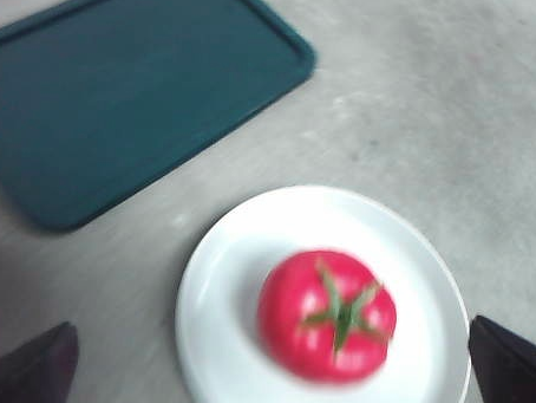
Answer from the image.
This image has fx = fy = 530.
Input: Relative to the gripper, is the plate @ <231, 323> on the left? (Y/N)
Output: Y
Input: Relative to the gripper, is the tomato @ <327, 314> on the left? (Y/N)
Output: N
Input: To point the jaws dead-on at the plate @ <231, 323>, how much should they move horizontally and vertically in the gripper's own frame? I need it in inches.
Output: left: 1.1 inches and down: 4.5 inches
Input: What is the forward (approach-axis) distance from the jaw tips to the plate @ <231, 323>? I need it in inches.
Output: 7.1 inches
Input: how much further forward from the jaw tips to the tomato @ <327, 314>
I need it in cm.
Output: 14.7 centimeters
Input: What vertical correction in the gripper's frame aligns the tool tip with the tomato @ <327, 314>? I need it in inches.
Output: down: 3.4 inches
